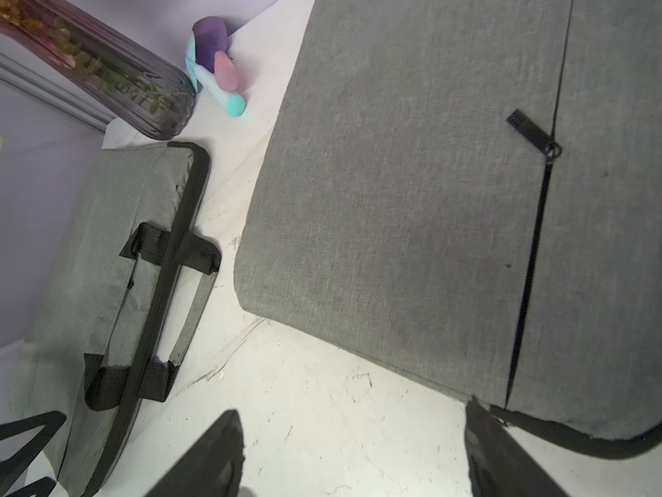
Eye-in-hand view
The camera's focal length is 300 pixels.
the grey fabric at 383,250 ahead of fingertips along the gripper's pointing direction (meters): 0.119
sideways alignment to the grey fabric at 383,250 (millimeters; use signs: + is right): 21
